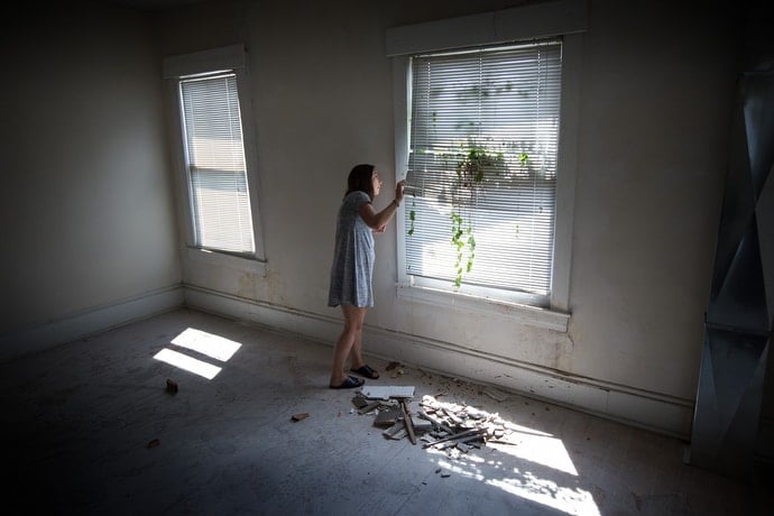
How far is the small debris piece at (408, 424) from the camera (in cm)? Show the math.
Edges: (403, 399), (413, 444)
True size: about 30.4 cm
Apparent size = sqrt((413 - 403)^2 + (444 - 399)^2) = 46 px
Focal length: about 510 px
Depth = focal length * true size / apparent size = 510 * 30.4 / 46 = 337.0 cm
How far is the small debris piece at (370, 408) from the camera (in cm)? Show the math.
Edges: (357, 412), (380, 403)
True size: about 17.2 cm
Apparent size = sqrt((380 - 357)^2 + (412 - 403)^2) = 25 px
Depth = focal length * true size / apparent size = 510 * 17.2 / 25 = 350.9 cm
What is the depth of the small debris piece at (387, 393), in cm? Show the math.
Edges: (360, 392), (414, 392)
True size: about 40.6 cm
Apparent size = 414 - 360 = 54 px
Depth = focal length * true size / apparent size = 510 * 40.6 / 54 = 383.4 cm
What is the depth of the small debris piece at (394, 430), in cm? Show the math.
Edges: (383, 436), (403, 424)
True size: about 15.6 cm
Apparent size = sqrt((403 - 383)^2 + (436 - 424)^2) = 23 px
Depth = focal length * true size / apparent size = 510 * 15.6 / 23 = 345.9 cm
